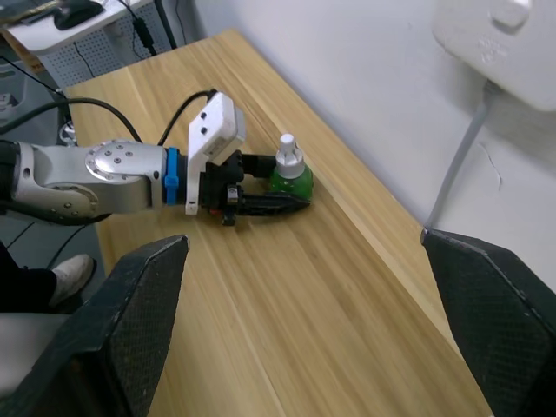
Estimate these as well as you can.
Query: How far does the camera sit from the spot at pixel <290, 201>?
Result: Roughly 14.0 in.
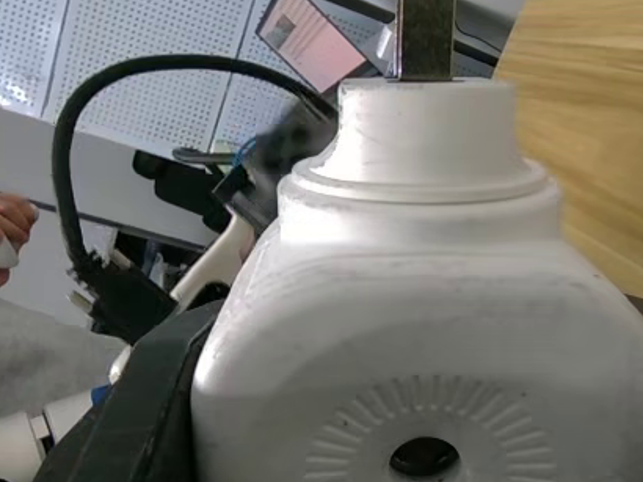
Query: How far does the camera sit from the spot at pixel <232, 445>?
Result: Roughly 2.7 in.
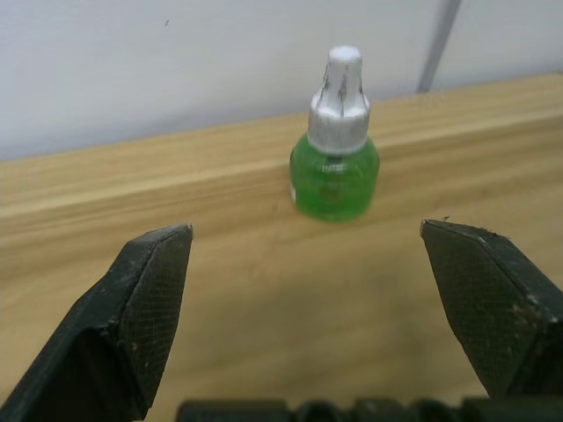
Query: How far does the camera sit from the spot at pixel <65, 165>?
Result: Roughly 8.5 in.
